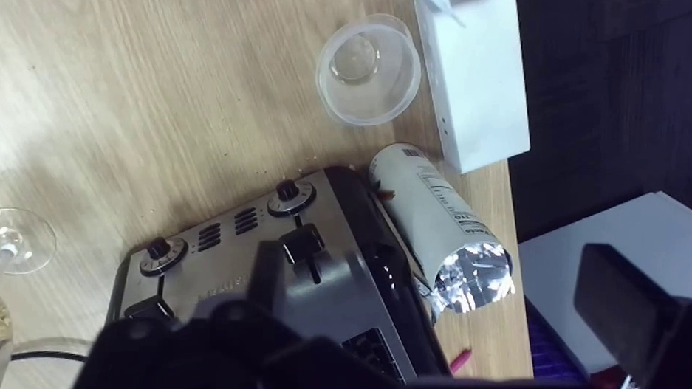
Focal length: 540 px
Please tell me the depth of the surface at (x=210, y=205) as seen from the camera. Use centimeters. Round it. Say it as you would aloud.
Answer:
fifty-eight centimetres
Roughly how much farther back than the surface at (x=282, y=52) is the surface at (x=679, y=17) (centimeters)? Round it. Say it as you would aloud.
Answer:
one hundred thirteen centimetres
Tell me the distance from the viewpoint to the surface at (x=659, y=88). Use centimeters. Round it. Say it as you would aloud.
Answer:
one hundred seventy-six centimetres
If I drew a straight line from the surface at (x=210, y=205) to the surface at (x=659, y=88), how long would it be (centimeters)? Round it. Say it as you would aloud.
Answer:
one hundred sixty-nine centimetres
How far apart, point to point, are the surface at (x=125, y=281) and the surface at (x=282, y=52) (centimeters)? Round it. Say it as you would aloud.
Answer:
twenty-six centimetres
